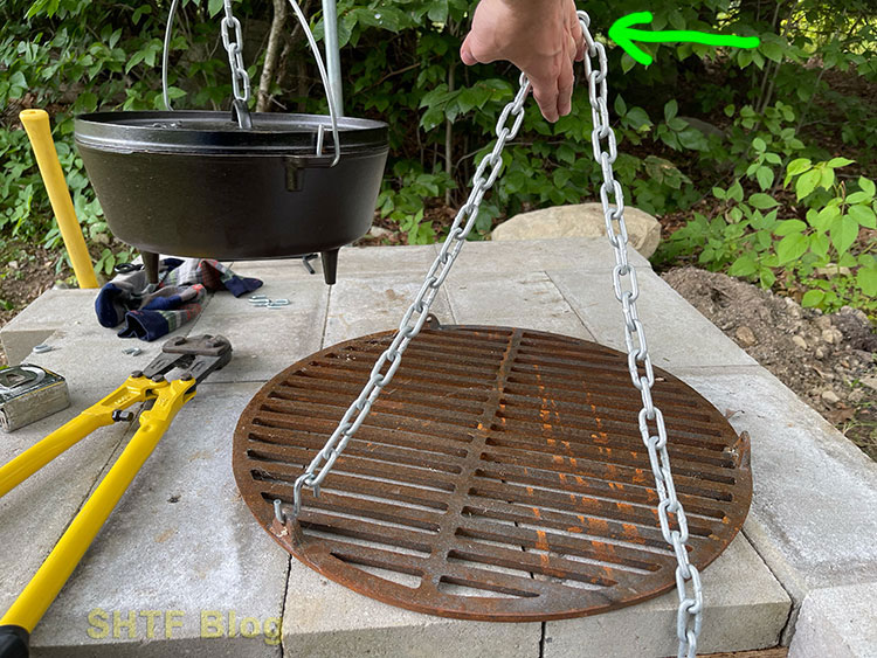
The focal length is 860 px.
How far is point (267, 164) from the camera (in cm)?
84.5
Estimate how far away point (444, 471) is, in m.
1.008
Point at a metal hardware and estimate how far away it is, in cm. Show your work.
Location: (489, 476)
Opposite edges: (233, 455), (748, 493)
Apparent span = sqrt((748 - 233)**2 + (493 - 455)**2) = 516 px
Real span ~ 60.0 cm
Distance from the camera = focal length * real span / apparent span = 860 * 60.0 / 516 = 100.0 cm
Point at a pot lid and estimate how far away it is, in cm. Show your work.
Location: (225, 132)
Opposite edges: (75, 130), (386, 134)
Apparent span = sqrt((386 - 75)**2 + (134 - 130)**2) = 311 px
Real span ~ 31.0 cm
Distance from the camera = focal length * real span / apparent span = 860 * 31.0 / 311 = 85.7 cm
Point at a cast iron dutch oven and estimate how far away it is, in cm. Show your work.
Location: (234, 181)
Opposite edges: (87, 170), (377, 188)
Apparent span = sqrt((377 - 87)**2 + (188 - 170)**2) = 291 px
Real span ~ 29.8 cm
Distance from the camera = focal length * real span / apparent span = 860 * 29.8 / 291 = 88.1 cm
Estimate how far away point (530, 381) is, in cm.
121.6
